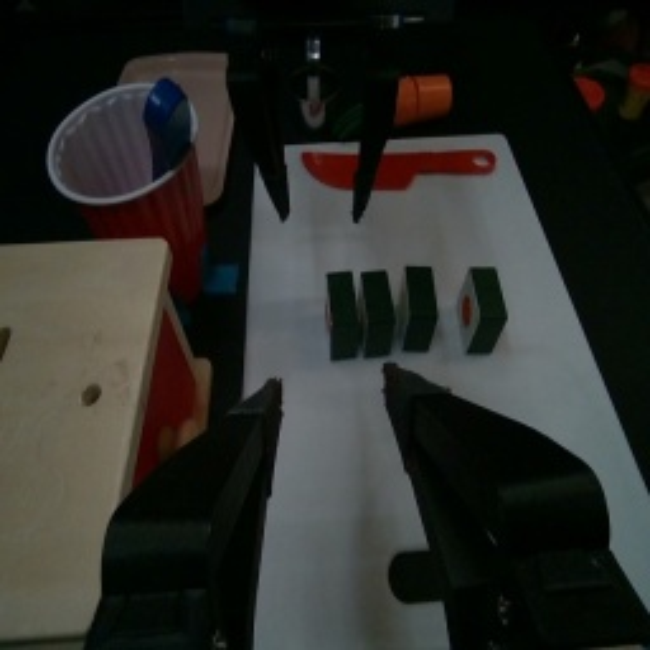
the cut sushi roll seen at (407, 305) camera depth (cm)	29.2
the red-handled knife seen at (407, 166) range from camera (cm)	41.2
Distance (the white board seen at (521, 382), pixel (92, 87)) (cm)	53.8
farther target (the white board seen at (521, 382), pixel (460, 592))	white board seen at (521, 382)
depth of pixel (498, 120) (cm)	45.4
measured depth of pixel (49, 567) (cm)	15.0
